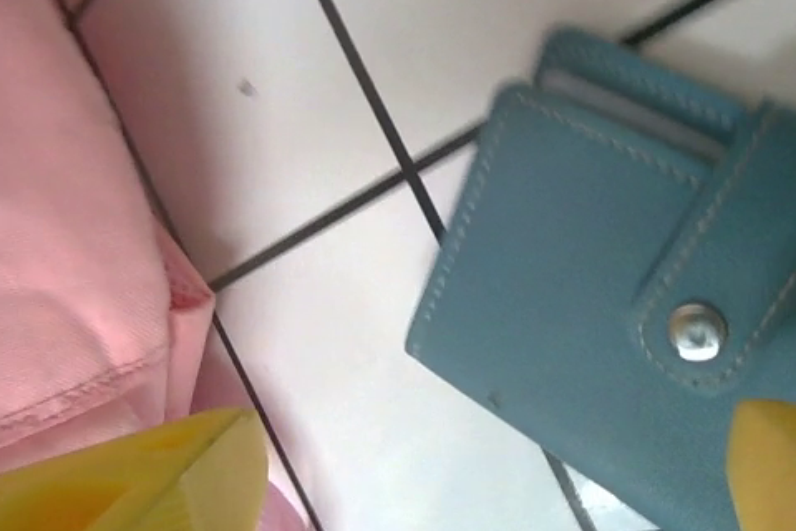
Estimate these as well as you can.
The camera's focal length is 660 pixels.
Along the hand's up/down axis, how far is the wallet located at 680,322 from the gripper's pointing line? up: 0.3 centimetres
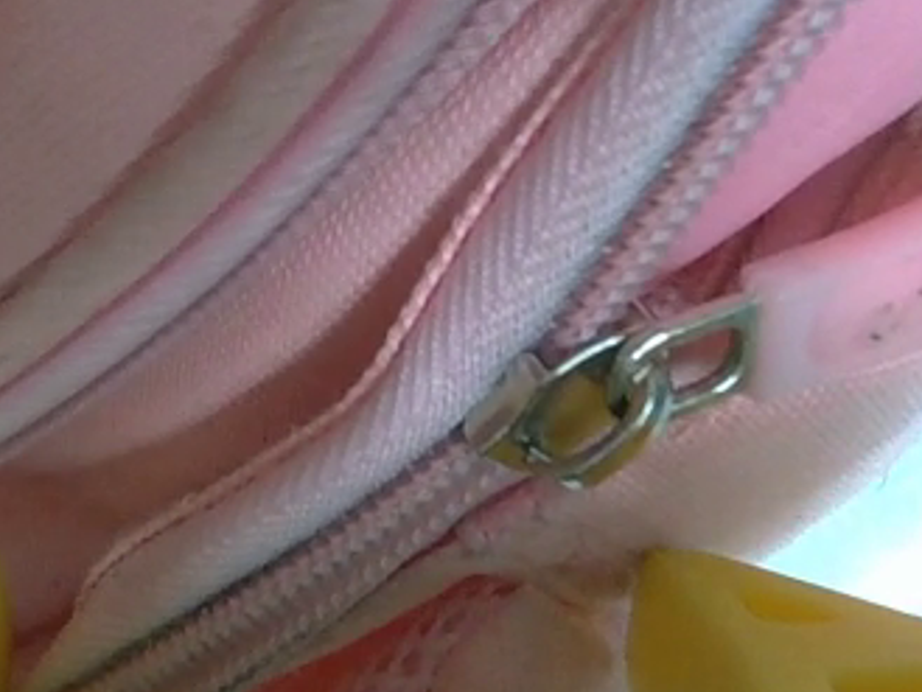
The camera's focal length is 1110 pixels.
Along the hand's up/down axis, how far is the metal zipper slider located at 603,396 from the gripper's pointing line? up: 2.1 centimetres
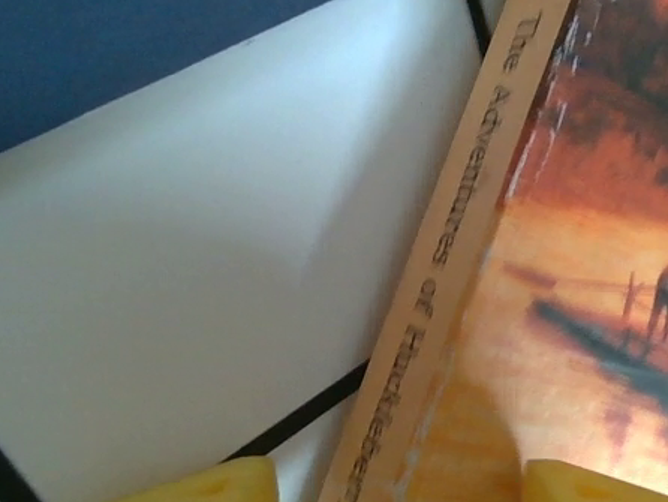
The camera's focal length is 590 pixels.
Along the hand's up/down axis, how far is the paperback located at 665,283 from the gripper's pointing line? up: 2.9 centimetres
